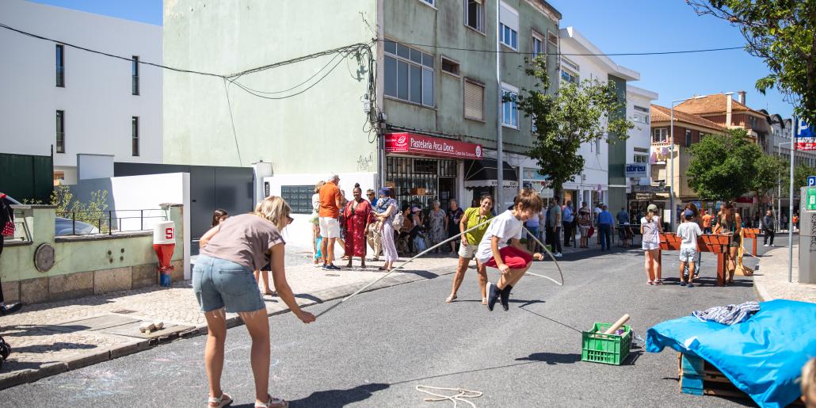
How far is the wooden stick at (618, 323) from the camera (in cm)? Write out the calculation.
Endpoints: (606, 334), (629, 314)
Physical span ≈ 32.4 cm
Apparent span = √((629 - 606)² + (334 - 314)²) = 30 px
Focal length ≈ 590 px
Depth = focal length · physical span / apparent span = 590 · 32.4 / 30 = 637.2 cm
